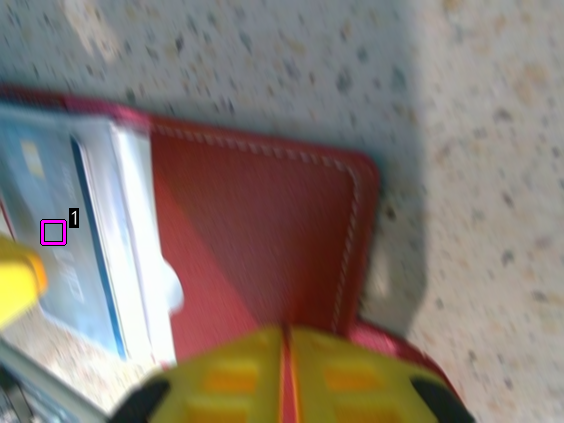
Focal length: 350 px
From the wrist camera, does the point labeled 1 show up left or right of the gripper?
left
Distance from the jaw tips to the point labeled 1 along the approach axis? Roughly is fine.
4 centimeters
